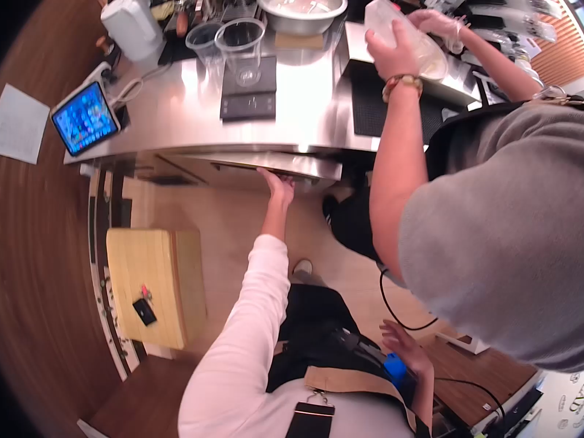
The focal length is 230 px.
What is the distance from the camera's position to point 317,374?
0.760 feet

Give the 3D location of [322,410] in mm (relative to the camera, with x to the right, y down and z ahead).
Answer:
(27, 200, 168)

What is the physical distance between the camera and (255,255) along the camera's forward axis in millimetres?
387

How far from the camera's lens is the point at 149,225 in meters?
1.205

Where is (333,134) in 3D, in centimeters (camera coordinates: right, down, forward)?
(13.2, -27.4, 68.1)

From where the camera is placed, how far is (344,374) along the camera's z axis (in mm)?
229

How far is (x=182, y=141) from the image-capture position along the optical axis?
110.3cm

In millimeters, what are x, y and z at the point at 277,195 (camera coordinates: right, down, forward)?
(-33, -55, 527)

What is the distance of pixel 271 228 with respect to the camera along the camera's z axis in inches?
18.16

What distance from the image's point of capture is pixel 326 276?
122.4 cm

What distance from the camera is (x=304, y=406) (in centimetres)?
17.7

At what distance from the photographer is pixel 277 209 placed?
1.648 feet

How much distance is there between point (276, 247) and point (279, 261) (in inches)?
1.10
